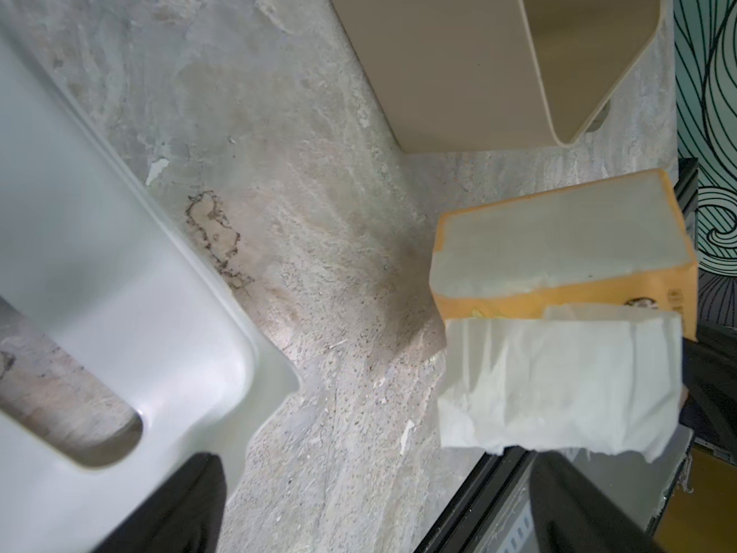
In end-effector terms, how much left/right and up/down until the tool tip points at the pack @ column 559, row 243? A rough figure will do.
Right by 8 centimeters and up by 2 centimeters.
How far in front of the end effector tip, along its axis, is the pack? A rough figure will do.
8 centimeters.
